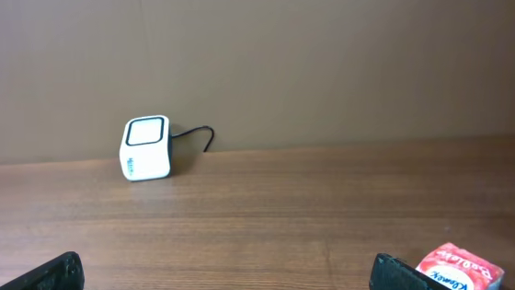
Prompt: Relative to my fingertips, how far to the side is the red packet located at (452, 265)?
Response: right by 0.204 m

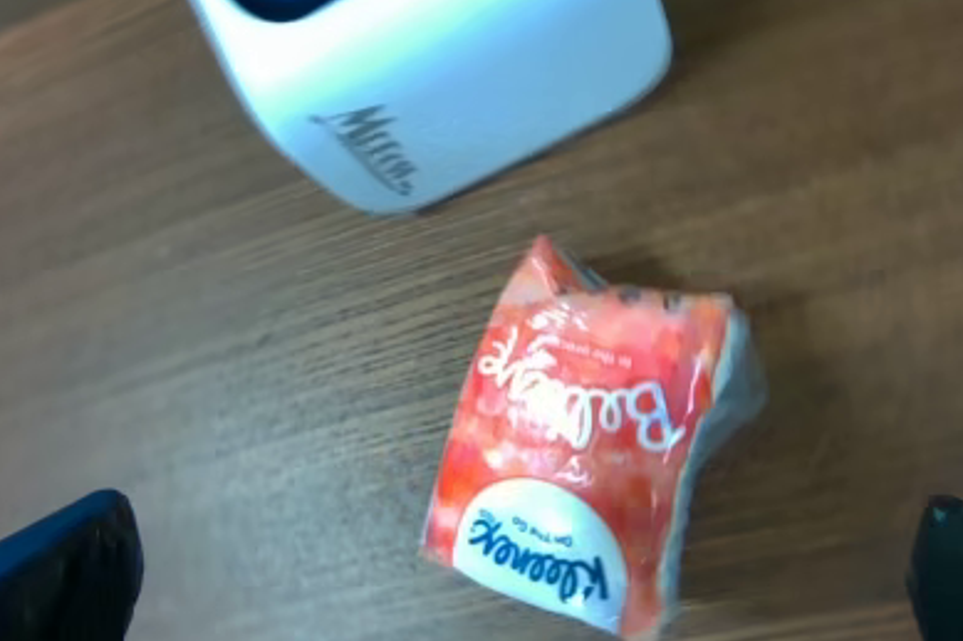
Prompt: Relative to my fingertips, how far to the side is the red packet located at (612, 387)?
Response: right by 0.017 m

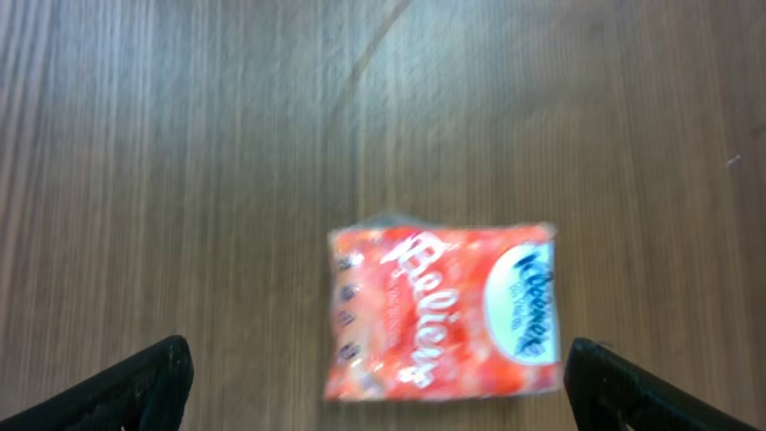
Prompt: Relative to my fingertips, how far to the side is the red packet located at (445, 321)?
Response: right by 0.019 m

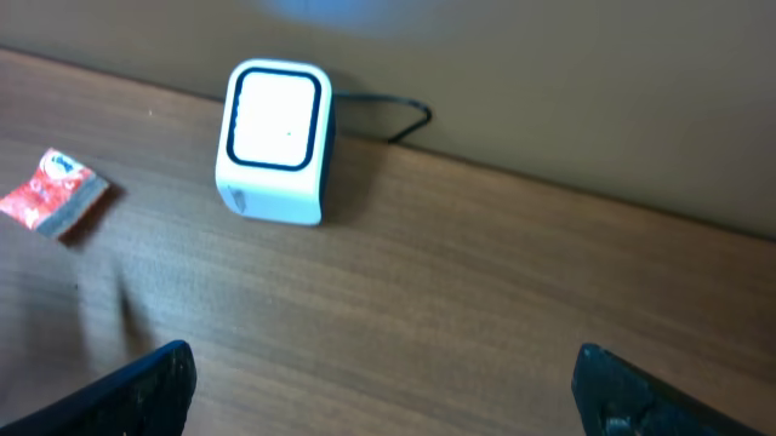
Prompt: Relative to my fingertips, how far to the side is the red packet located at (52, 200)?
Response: left by 0.294 m

